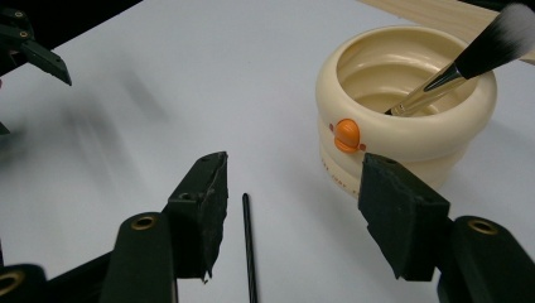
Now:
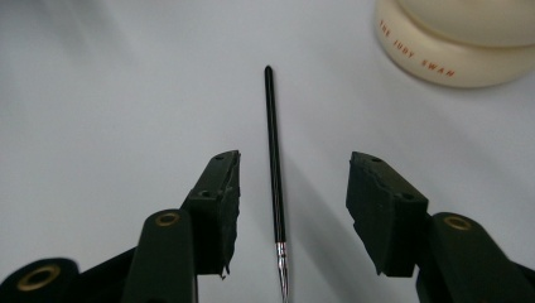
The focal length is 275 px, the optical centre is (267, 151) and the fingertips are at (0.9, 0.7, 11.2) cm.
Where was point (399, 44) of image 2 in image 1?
[335, 178]
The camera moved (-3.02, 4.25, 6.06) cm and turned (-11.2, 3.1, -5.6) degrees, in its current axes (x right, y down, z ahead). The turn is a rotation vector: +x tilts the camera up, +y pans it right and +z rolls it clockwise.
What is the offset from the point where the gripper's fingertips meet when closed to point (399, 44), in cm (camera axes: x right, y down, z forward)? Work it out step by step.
Same point in image 1: (335, 178)
Lens distortion: small
With the camera's turn undone = (335, 178) rotated by (11.2, -3.1, 5.6) degrees = (319, 130)
Disparity in y = 130 - 44 = 86 px
Pixels from centre = 130 - 151 = -21 px
Depth = (focal length * move down - pixels from centre * move ahead) / disparity = (275 * 4.25 - (-21) * 6.06) / 86 = (1168.75 - (-127.26)) / 86 = 1296.01 / 86 = 15.1 cm
Right of the camera = (x - centre x) * depth / focal length = (399 - 267) * 15.1 / 275 = 7.2 cm
Down from the camera = (y - centre y) * depth / focal length = (44 - 151) * 15.1 / 275 = -5.9 cm
Offset = (right, down, depth) - fingertips = (7.2, -5.9, 15.1) - (0.9, 0.7, 11.2) = (6.3, -6.6, 3.9) cm
Would the fingertips close on that exact spot? no
